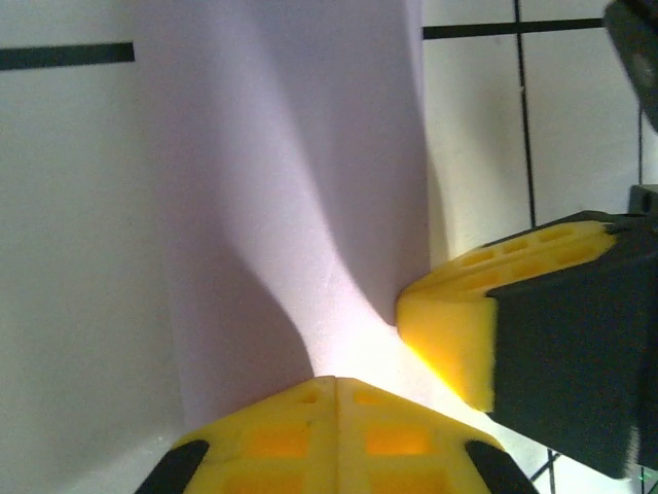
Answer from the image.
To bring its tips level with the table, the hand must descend 1 in.
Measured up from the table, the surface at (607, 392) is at 2 in.
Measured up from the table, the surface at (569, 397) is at 2 in.
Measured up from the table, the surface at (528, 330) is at 2 in.
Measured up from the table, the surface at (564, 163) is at 0 in.
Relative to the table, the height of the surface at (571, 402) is 2 in.
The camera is 4 in above the table.
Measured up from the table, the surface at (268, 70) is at 0 in.
